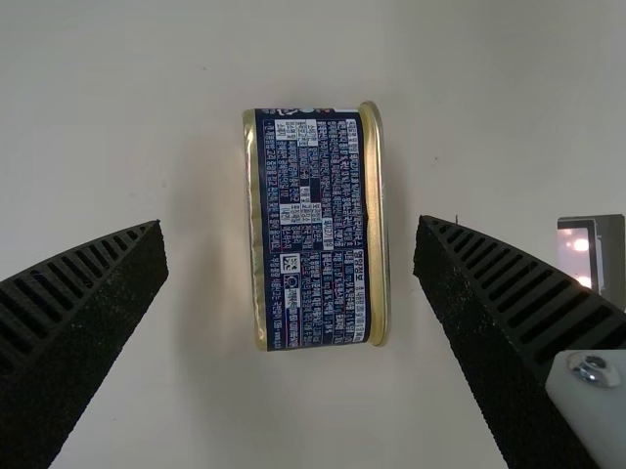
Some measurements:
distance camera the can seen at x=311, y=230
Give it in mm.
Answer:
140
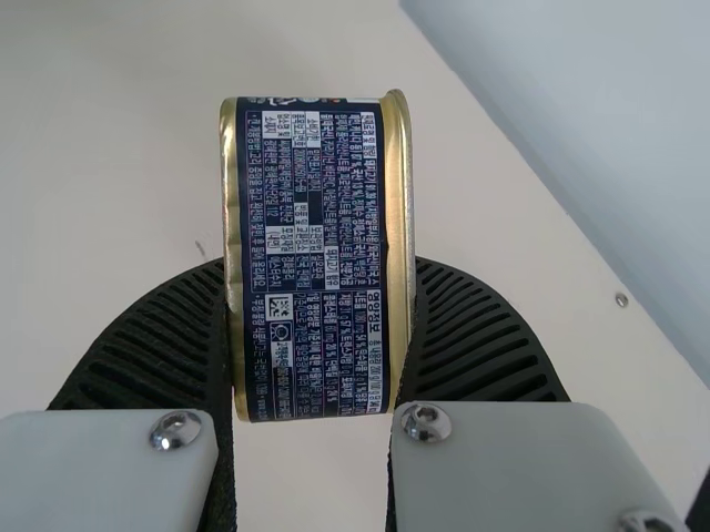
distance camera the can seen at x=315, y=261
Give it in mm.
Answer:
103
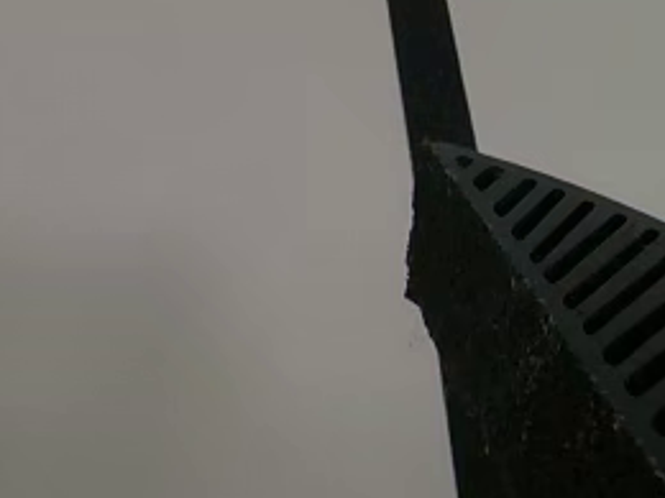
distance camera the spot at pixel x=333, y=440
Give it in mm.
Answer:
300
